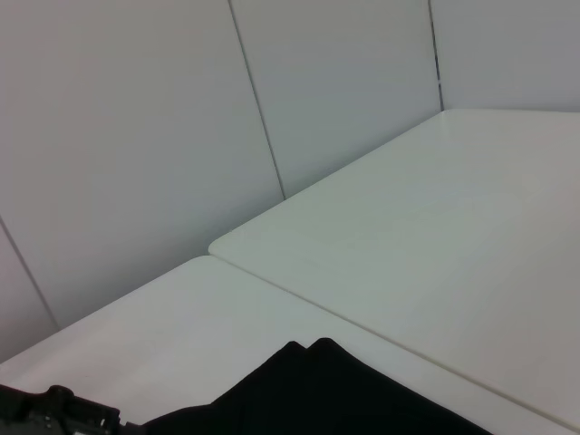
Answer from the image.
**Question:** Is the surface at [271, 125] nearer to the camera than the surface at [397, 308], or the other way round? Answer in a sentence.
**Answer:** Of the surface at [271, 125] and the surface at [397, 308], the one nearer the lens is the surface at [397, 308].

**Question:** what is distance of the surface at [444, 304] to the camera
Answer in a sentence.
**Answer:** From the viewpoint of this photo, the surface at [444, 304] is 0.551 meters away.

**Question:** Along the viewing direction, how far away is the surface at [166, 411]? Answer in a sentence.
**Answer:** From the lens, the surface at [166, 411] is about 0.514 meters away.

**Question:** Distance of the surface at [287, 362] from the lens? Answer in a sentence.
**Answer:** The surface at [287, 362] lies at roughly 0.525 meters from the camera.

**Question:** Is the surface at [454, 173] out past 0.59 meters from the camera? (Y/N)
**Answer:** Y

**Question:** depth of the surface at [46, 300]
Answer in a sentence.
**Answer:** Relative to the camera, the surface at [46, 300] sits at a depth of 0.747 meters.

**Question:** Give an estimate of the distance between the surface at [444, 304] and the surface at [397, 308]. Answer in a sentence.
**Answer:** As the crow flies, the surface at [444, 304] to the surface at [397, 308] is 0.047 meters.

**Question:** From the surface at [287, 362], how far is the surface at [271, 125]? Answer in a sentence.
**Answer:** The direct distance between the surface at [287, 362] and the surface at [271, 125] works out to 0.449 meters.

